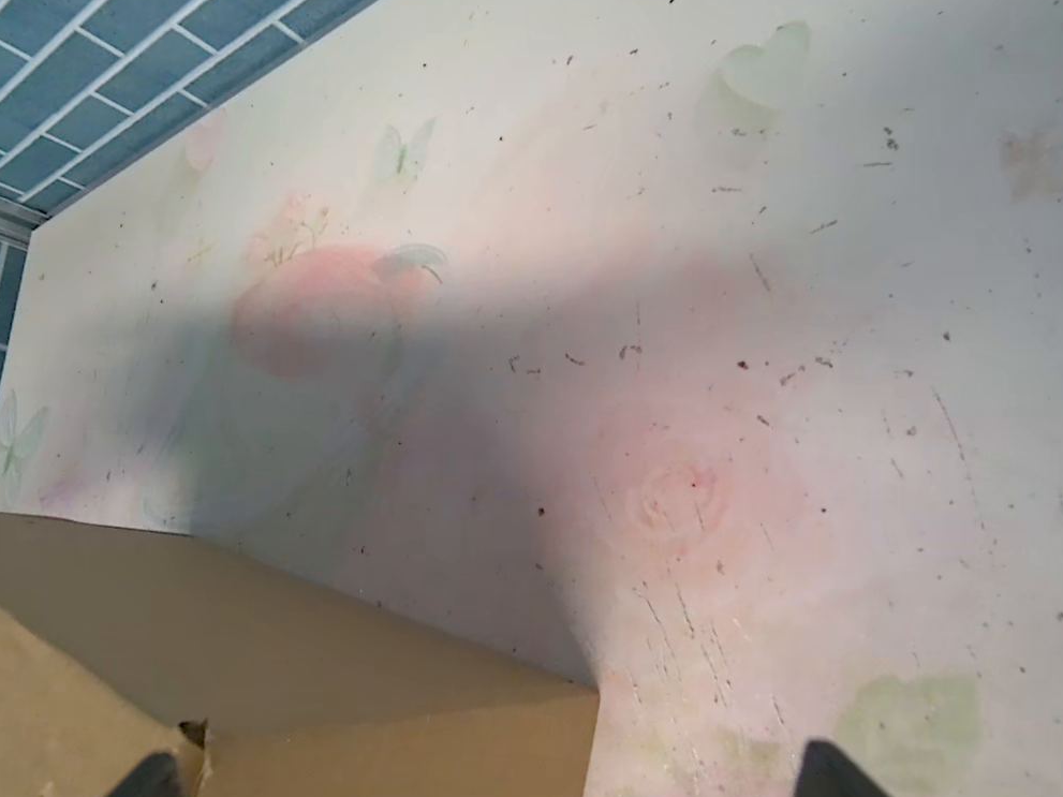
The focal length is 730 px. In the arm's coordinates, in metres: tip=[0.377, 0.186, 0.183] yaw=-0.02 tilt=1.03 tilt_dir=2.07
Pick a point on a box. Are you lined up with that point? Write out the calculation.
Box: pixel (99, 654)
Spot straight below the gripper: (828, 719)
Offset right in the picture ≈ -0.125 m
Offset up in the picture ≈ 0.017 m
Picture right, in the arm's axes = (cos(yaw), sin(yaw)) = (cos(-0.02), sin(-0.02)) = (1.000, -0.020)
Picture up, in the arm's axes = (-sin(yaw), cos(yaw)) = (0.020, 1.000)
Move = offset right × picture right + offset up × picture up = -0.125 × (1.000, -0.020) + 0.017 × (0.020, 1.000) = (-0.125, 0.019) m
New position = tip + move = (0.377, 0.186) + (-0.125, 0.019) = (0.252, 0.205) m
Distance to move = √((-0.125)² + 0.019²) = 0.126 m
Lined up (within 0.02 m)? 0.126 ≥ 0.02, so no
